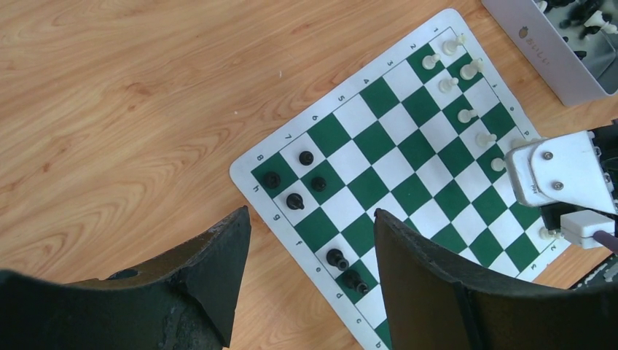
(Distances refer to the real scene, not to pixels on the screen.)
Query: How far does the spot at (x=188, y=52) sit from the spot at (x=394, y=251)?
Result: 31.1 centimetres
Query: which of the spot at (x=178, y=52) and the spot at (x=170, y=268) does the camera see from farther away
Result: the spot at (x=178, y=52)
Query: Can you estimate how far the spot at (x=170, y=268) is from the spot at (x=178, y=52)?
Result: 30.9 centimetres
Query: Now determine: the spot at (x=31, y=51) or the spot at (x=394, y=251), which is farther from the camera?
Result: the spot at (x=31, y=51)
